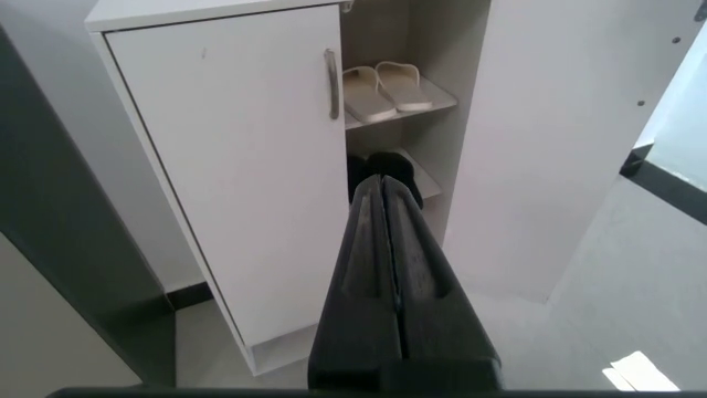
1. So how far away from us is the point at (42, 125) in this picture?
42.7 cm
2. So how far away from us is the point at (264, 117) in this picture?
35.9 cm
3. So how far away from us is the point at (319, 205) in this picture?
44.9 cm
4. So how far away from us is the point at (444, 215) in this picture?
58.0 cm
